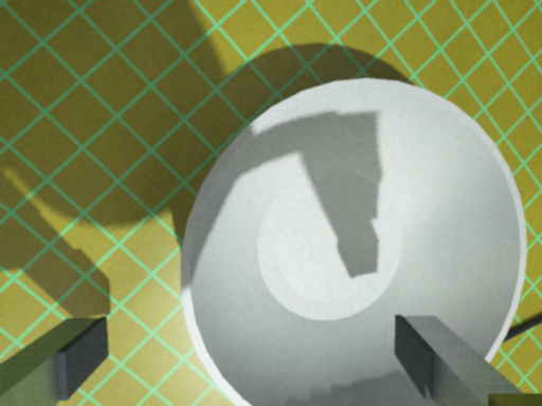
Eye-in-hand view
Input: What distance is the bowl seen at (348, 244) from the camera at?
(A) 65.4 cm (B) 16.2 cm (C) 8.0 cm (D) 32.5 cm
Output: B
Input: what depth is the spot at (106, 214) at
(A) 23.7 cm (B) 39.2 cm (C) 14.4 cm (D) 8.7 cm
Output: C
Input: Does the spot at (151, 164) appear deeper in the image than the spot at (492, 363)?
(A) No (B) Yes
Output: A
Input: Range to the spot at (25, 105)?
(A) 6.6 cm (B) 13.4 cm (C) 9.4 cm (D) 19.2 cm
Output: B
Input: Looking at this photo, what's the depth of the spot at (349, 251)?
(A) 55.1 cm (B) 29.9 cm (C) 16.2 cm
Output: C
Input: what is distance of the spot at (329, 80) to the camera
(A) 15.7 cm (B) 31.4 cm
Output: A
